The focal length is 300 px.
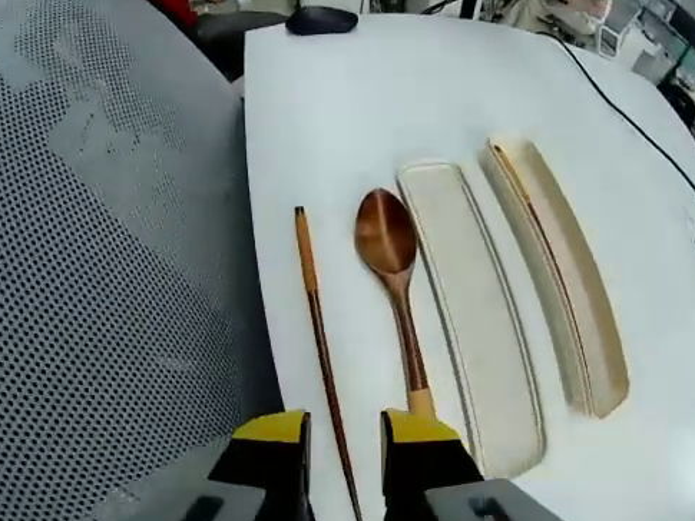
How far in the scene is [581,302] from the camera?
185 mm

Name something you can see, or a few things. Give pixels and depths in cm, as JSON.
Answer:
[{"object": "black mouse", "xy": [321, 20], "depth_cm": 31.7}, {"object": "flat beige lid", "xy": [475, 315], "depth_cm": 18.8}, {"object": "white table", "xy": [338, 100], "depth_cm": 26.8}, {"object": "deeper case", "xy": [568, 279], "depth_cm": 19.3}, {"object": "wooden spoon", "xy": [393, 265], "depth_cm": 18.8}, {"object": "loose chopstick", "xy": [318, 329], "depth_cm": 18.2}]

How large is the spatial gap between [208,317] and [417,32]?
0.452m

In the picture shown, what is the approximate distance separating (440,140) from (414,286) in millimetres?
141

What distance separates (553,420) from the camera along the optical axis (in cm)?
15.8

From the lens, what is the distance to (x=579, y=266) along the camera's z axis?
19.2 centimetres

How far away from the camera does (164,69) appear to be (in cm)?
16.9

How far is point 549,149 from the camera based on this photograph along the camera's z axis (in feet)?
0.835

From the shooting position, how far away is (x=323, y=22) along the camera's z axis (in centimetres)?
31.8

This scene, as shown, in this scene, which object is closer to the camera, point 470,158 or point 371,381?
point 371,381

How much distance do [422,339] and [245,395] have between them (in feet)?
0.411

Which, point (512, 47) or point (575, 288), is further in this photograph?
point (512, 47)

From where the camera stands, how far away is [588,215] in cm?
22.4

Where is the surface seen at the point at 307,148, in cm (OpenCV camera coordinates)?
(-3.3, -9.5, 24.2)

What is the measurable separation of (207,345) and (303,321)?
0.210 feet

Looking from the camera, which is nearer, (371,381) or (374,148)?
(371,381)

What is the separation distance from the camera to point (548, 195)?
0.216 meters

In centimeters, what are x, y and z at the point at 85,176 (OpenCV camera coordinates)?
(-12.8, -4.4, 10.3)
